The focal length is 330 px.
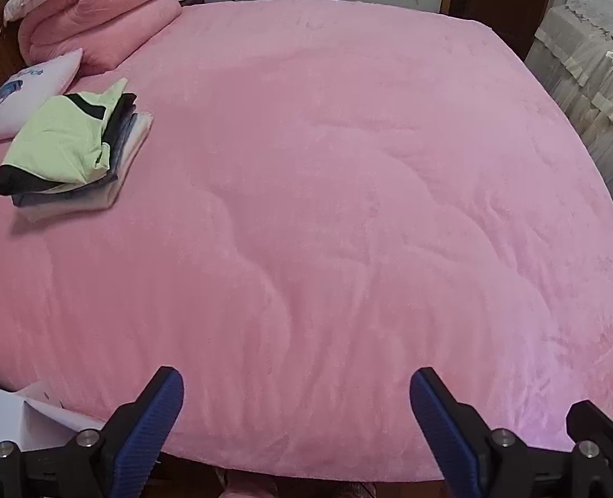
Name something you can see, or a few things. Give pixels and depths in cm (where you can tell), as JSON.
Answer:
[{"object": "wide pink blanket", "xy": [333, 177], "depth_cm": 73.2}, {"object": "small white pillow", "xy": [32, 92]}, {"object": "folded pink quilt", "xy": [101, 5]}]

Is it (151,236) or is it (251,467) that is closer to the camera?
(251,467)

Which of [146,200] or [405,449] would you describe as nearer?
[405,449]

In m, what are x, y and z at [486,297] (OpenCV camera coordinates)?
(0.342, 0.085, 0.560)

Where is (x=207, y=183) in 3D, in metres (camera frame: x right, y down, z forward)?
(-0.228, -0.156, 0.740)

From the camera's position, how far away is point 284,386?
0.501 metres

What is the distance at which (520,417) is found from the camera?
425 millimetres

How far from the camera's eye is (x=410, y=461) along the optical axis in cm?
43.8

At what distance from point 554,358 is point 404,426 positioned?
0.329 meters

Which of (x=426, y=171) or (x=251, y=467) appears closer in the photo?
(x=251, y=467)

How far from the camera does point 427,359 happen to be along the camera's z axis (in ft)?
1.680

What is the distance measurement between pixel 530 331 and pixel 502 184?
0.386 metres

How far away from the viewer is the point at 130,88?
1070mm

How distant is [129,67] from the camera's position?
1201 mm

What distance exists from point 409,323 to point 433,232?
20.9cm

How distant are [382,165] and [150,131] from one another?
0.675 m

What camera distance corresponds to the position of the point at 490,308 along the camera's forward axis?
1.799 ft

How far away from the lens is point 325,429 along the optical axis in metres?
0.465
